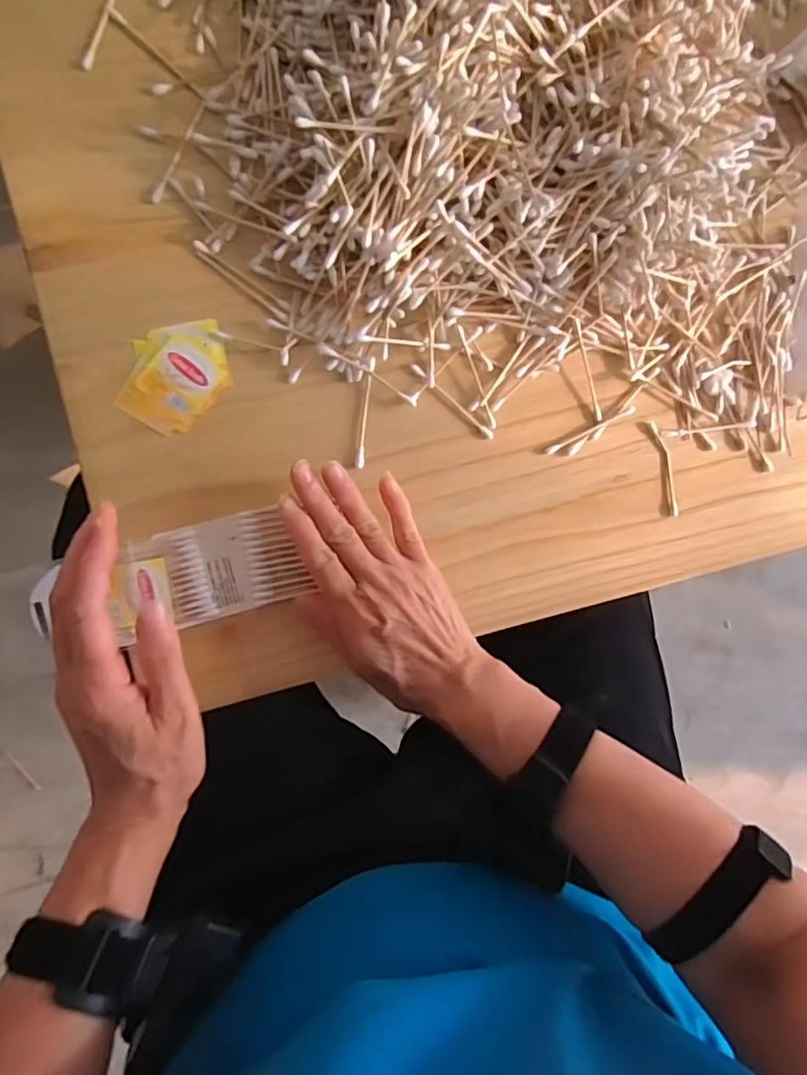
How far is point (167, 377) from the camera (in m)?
0.379
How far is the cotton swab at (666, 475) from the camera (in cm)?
43.8
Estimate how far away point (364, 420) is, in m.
0.395
